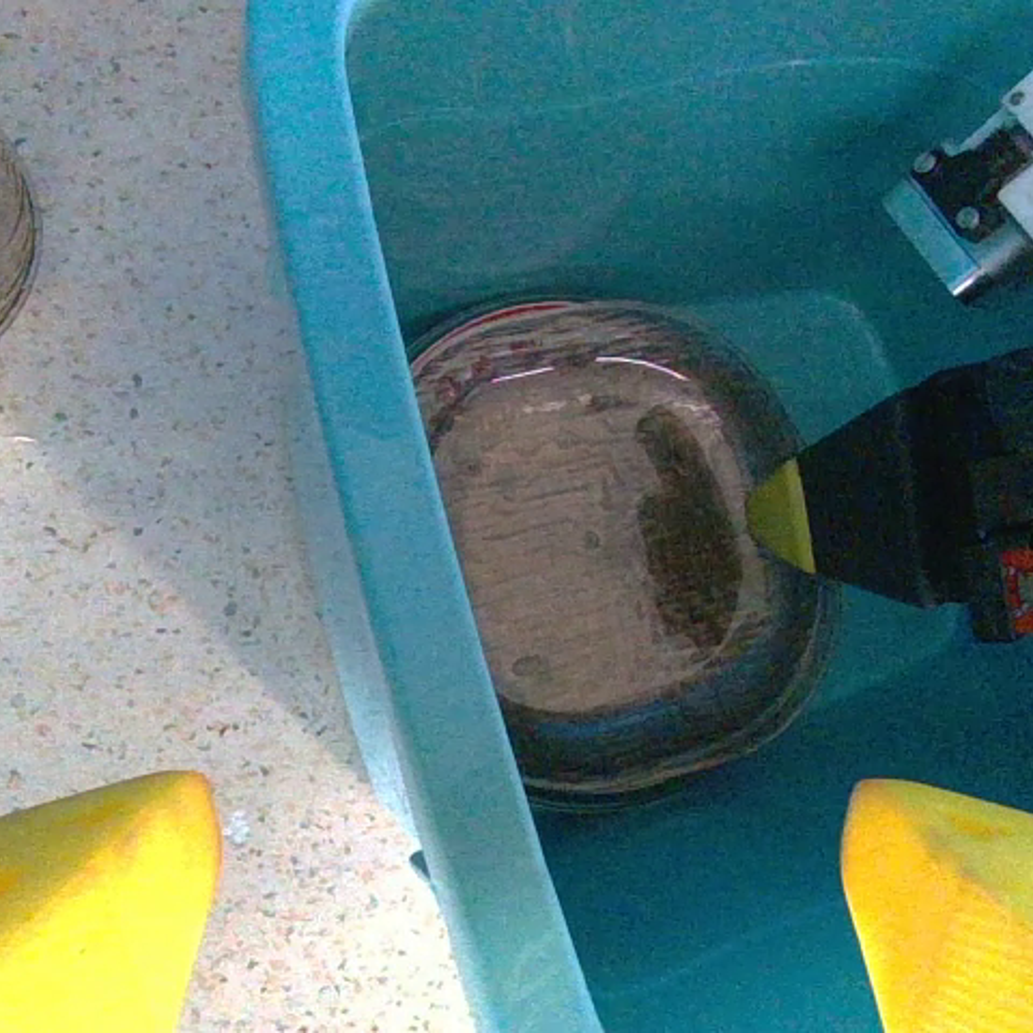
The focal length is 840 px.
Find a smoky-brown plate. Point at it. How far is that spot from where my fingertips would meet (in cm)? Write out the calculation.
Where the fingertips would meet: pixel (527, 823), depth ≈ 9.3 cm
Smoky-brown plate: pixel (560, 541), depth ≈ 28.3 cm
Ahead = object depth - fingertip depth = 28.3 - 9.3 = 19.0 cm
Right of the fingertips ≈ 1.4 cm
Down from the fingertips ≈ -2.6 cm
Total distance = sqrt(ahead^2 + right^2 + down^2) = sqrt(19.0^2 + 1.4^2 + (-2.6)^2) = 19.2 cm
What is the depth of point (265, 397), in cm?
29.6
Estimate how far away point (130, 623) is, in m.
0.267
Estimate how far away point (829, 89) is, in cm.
22.7
